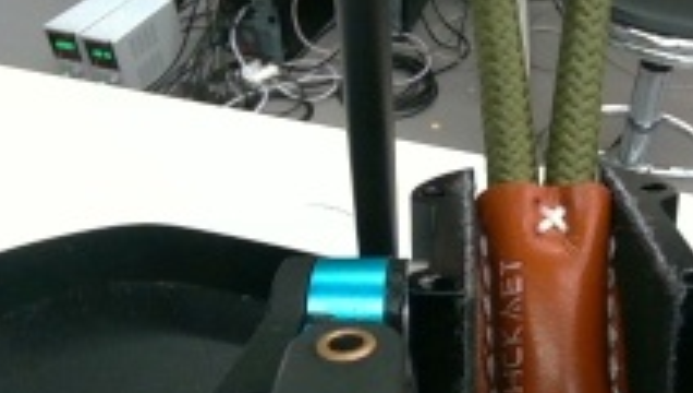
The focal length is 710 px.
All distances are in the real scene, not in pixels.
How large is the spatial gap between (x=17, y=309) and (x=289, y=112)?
48.09 inches

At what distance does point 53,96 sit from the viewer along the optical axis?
0.40 m

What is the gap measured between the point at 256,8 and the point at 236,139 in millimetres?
1276

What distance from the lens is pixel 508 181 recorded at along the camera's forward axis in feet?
0.32

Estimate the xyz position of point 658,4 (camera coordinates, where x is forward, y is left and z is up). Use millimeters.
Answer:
(841, -391, 241)

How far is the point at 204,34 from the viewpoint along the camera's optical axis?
1.59 m

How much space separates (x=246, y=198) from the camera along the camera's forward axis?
321mm

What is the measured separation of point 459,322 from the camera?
0.250ft

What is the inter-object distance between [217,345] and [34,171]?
136 millimetres

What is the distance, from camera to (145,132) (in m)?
0.37

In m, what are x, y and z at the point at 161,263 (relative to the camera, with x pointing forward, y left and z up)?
(0.264, 0.064, -0.024)

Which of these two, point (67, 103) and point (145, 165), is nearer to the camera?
point (145, 165)

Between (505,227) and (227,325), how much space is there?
0.18 metres

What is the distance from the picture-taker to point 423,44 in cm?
172.3

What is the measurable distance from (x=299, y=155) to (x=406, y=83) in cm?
125.6

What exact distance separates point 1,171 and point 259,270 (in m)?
0.14

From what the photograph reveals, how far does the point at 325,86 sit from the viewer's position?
1.54m

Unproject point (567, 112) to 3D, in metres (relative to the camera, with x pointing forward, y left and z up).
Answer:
(0.093, -0.030, 0.011)

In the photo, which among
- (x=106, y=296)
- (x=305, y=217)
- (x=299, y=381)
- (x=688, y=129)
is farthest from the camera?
(x=688, y=129)

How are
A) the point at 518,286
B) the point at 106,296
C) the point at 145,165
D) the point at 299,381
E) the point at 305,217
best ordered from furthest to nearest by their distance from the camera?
the point at 145,165 → the point at 305,217 → the point at 106,296 → the point at 518,286 → the point at 299,381

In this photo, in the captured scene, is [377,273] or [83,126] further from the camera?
[83,126]

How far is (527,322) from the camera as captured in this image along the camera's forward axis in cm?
8.5

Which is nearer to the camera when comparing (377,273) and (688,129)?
(377,273)
